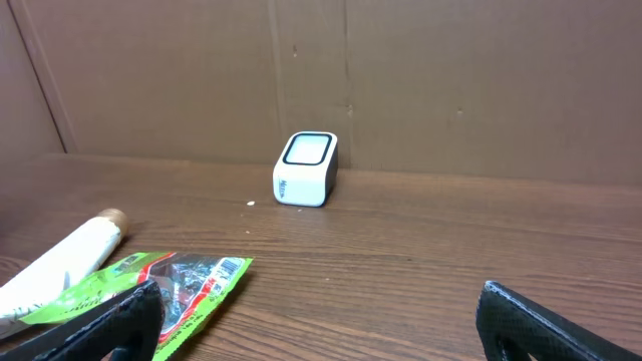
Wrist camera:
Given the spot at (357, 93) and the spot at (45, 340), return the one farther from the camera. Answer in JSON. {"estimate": "spot at (357, 93)"}
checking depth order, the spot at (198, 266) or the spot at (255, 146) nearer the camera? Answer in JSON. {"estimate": "spot at (198, 266)"}
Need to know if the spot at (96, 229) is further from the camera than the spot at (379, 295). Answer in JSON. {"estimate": true}
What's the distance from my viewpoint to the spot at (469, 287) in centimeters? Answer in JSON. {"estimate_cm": 34.9}
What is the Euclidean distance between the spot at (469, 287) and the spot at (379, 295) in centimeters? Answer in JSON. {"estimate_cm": 9.8}
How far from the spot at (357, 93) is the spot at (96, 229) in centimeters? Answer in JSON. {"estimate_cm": 47.0}
